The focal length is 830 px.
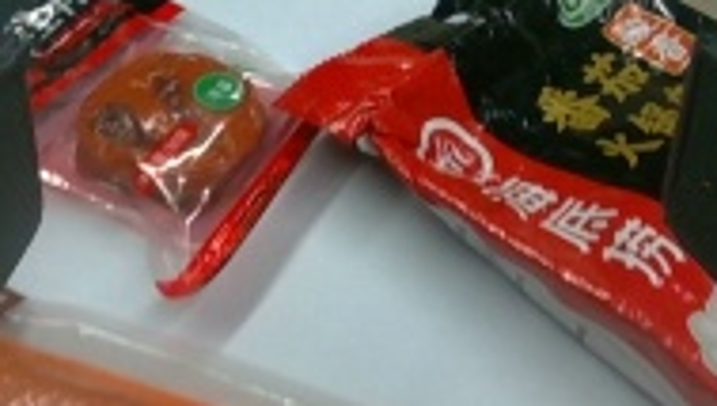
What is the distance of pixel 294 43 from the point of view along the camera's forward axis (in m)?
0.319

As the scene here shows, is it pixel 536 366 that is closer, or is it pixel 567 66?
pixel 536 366

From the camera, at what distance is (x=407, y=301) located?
0.815ft

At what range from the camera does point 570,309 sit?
0.751ft

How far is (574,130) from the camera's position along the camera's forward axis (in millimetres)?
276

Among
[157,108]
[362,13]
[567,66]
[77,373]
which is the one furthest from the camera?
[362,13]

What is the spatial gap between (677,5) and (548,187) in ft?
0.342

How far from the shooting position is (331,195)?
10.68 inches

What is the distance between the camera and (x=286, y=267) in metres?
0.252

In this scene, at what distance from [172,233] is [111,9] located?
0.119 m

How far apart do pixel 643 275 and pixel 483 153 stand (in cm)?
6.9

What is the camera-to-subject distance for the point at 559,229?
0.780 feet

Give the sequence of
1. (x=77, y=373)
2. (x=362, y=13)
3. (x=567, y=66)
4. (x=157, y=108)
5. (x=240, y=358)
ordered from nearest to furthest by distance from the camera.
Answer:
(x=77, y=373) → (x=240, y=358) → (x=157, y=108) → (x=567, y=66) → (x=362, y=13)

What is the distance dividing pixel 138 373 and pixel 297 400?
1.67 inches

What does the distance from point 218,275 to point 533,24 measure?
14.2cm

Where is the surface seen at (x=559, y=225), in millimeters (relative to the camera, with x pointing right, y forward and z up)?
(56, 240, -6)

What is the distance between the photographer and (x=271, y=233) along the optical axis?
0.852 ft

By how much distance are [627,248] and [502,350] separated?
4.5 cm

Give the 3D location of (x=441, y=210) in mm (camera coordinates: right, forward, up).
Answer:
(24, 246, -2)

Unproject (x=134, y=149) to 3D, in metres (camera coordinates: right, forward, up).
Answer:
(-0.069, 0.250, 0.016)

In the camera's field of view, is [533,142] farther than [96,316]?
Yes

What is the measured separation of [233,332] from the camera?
0.237 meters

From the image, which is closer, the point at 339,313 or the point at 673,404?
the point at 673,404
